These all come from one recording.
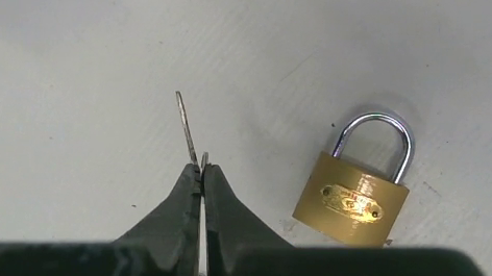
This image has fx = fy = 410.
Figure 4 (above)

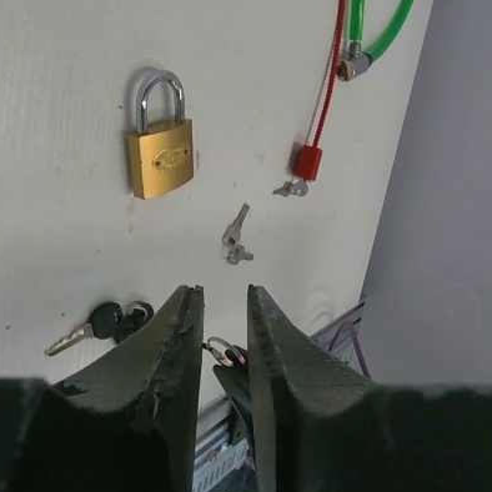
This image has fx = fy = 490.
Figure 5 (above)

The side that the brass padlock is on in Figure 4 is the right.
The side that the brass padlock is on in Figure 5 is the left.
